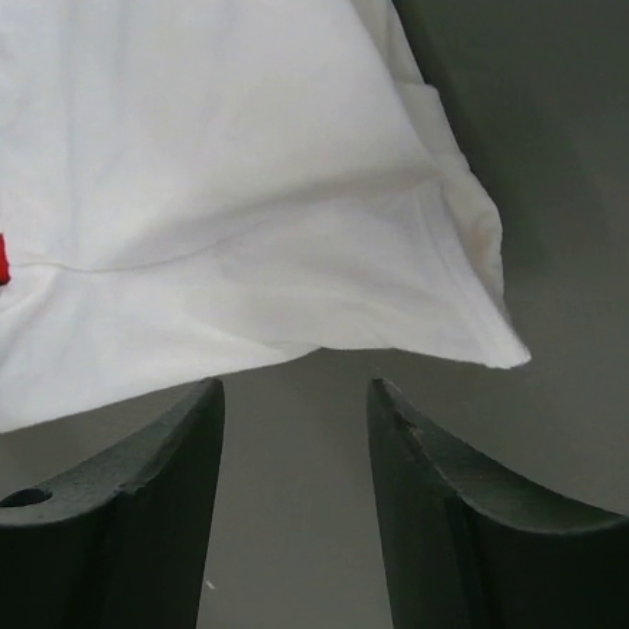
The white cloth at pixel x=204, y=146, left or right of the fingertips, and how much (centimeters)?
4.0 to the left
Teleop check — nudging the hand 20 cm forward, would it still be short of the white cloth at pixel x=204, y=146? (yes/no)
no
